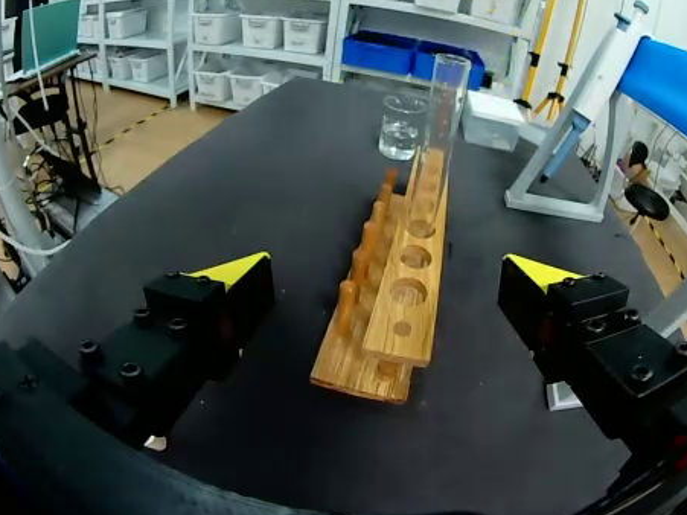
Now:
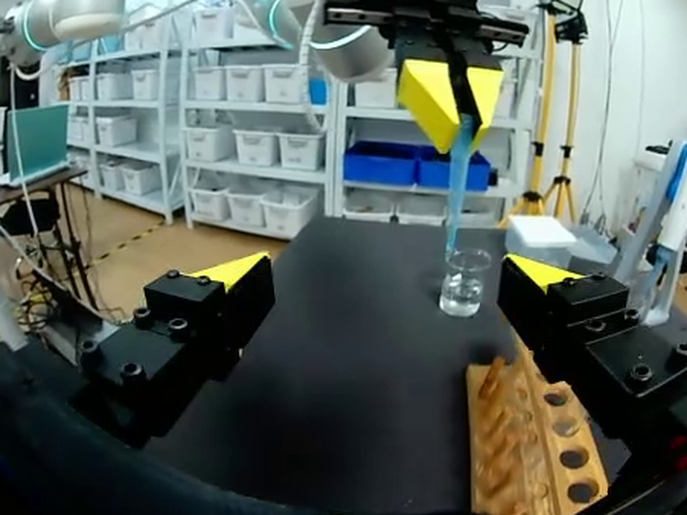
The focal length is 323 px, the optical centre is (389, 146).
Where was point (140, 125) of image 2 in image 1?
[150, 16]
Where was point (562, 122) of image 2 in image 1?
[564, 41]
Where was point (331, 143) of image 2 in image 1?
[332, 29]
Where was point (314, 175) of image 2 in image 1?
[314, 59]
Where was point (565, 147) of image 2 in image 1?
[563, 64]
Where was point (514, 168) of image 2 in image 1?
[511, 75]
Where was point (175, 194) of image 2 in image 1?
[181, 79]
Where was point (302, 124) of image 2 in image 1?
[306, 10]
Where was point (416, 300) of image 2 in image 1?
[360, 142]
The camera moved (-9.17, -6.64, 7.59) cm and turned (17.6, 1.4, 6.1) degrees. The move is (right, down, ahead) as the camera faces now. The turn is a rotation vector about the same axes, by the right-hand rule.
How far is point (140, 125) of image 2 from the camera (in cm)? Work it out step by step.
Same point in image 1: (150, 16)
Lens distortion: too large to triangulate
Estimated depth ≈ 253.3 cm
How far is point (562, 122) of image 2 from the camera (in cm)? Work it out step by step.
Same point in image 1: (564, 41)
Lens distortion: too large to triangulate
Estimated depth ≈ 218.8 cm
